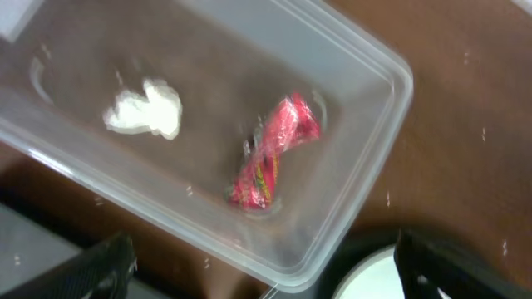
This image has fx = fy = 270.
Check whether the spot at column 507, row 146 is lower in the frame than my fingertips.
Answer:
No.
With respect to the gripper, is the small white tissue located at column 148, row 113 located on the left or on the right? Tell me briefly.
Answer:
Left!
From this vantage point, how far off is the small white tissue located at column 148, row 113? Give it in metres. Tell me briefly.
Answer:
Roughly 0.231m from the viewpoint.
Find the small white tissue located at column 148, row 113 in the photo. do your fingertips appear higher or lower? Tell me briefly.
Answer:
In the photo, the fingertips appear lower than the small white tissue located at column 148, row 113.
